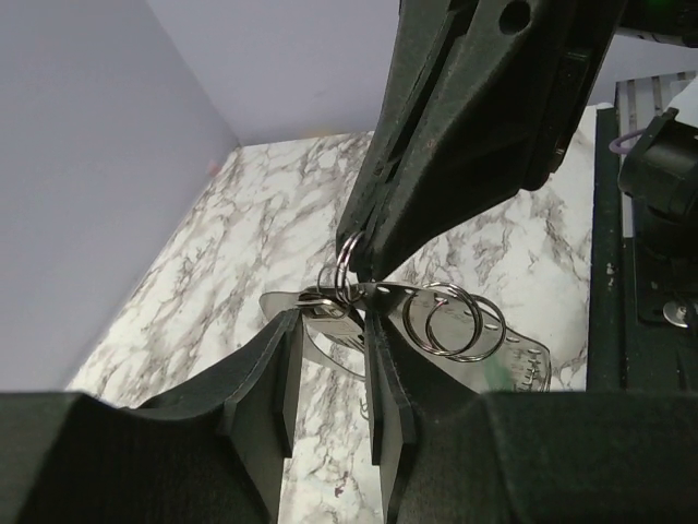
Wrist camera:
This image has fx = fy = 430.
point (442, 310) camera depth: 166 mm
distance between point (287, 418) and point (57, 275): 698 mm
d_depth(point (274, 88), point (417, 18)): 702 mm
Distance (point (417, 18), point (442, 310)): 100 mm
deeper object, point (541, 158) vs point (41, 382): point (41, 382)
